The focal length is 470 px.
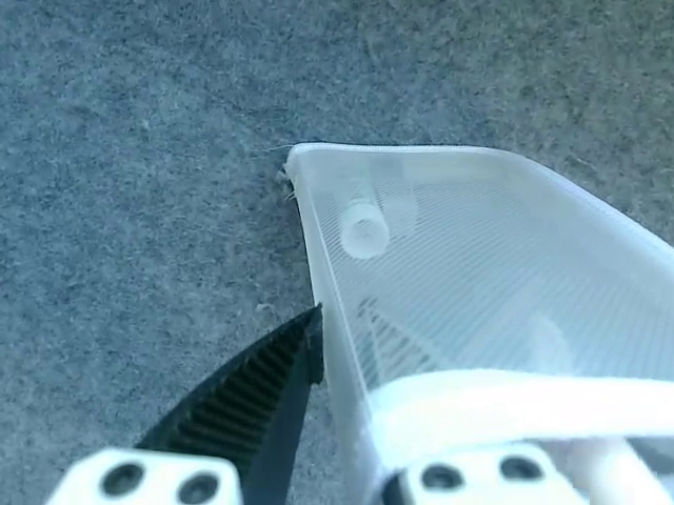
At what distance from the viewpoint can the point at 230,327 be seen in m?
0.28

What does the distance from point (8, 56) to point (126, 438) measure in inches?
8.92

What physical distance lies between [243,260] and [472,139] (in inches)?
5.79

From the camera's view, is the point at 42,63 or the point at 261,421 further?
the point at 42,63

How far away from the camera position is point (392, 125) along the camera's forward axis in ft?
0.88

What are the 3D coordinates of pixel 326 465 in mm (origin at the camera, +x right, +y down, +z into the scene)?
(-6, 127, 285)

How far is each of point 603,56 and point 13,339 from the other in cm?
37.3

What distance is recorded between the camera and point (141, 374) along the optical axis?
0.916ft

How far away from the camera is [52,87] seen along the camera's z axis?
26.3 cm

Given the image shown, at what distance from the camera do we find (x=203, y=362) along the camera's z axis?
279 mm

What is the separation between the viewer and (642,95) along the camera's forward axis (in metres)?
0.27

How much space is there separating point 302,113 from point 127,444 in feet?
0.72

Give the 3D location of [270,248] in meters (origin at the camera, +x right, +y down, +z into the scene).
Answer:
(-0.039, -0.003, 0.273)

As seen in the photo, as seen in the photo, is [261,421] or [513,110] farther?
[513,110]

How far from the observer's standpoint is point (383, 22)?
10.37 inches

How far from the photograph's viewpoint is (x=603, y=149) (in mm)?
271

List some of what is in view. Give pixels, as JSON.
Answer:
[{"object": "short white cylinder", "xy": [364, 225]}, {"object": "pouch", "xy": [496, 264]}]
